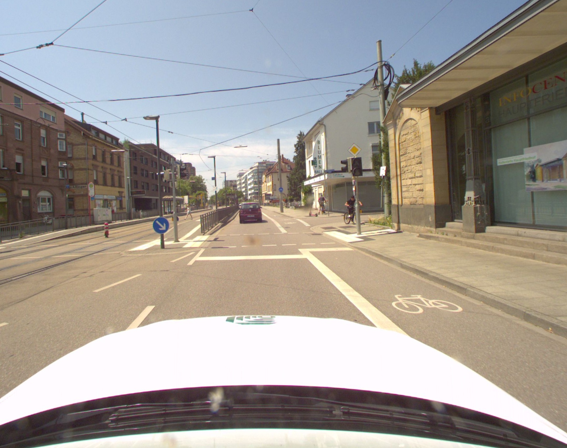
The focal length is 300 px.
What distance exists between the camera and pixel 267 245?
1086 centimetres

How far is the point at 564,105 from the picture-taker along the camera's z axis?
685 cm

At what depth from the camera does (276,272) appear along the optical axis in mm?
6741

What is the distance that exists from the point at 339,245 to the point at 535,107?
5921 millimetres

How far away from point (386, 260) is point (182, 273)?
4927mm

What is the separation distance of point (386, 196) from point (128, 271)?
12.5 metres

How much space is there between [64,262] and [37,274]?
80.1 inches

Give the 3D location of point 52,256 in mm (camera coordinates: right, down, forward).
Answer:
(-8188, 1168, 9909)

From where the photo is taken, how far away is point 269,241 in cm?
1186

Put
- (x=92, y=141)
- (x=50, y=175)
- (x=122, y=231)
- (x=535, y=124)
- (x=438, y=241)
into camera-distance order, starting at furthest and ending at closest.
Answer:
(x=92, y=141) > (x=50, y=175) > (x=122, y=231) > (x=438, y=241) > (x=535, y=124)

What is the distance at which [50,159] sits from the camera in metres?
32.1

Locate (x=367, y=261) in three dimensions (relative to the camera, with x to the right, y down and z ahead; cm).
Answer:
(199, 88, 790)

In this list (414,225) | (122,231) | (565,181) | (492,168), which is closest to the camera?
(565,181)

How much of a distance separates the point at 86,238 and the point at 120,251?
8449mm

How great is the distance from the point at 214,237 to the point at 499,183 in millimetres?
9983

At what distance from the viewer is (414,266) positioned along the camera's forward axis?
681 cm

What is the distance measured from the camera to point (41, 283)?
601 cm

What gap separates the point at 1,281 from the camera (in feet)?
21.0

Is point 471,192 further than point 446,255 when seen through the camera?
Yes

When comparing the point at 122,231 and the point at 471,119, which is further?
the point at 122,231

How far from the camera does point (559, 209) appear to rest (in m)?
7.39

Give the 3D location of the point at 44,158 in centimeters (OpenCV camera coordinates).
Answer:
(-2739, -733, 3124)

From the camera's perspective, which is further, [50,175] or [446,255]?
[50,175]
